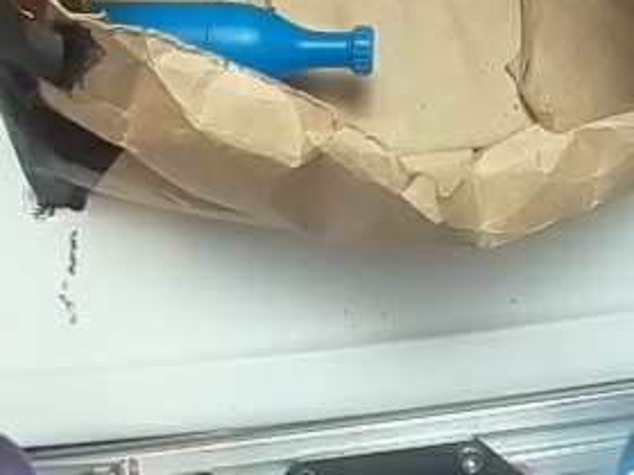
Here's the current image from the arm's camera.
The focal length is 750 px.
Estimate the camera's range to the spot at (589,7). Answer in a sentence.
It's roughly 28.6cm from the lens.
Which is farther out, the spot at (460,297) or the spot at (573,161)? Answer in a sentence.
The spot at (460,297), it's more distant.
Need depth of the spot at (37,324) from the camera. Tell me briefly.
Roughly 28.4cm from the viewpoint.
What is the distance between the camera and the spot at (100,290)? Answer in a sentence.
It's about 28.4cm away.
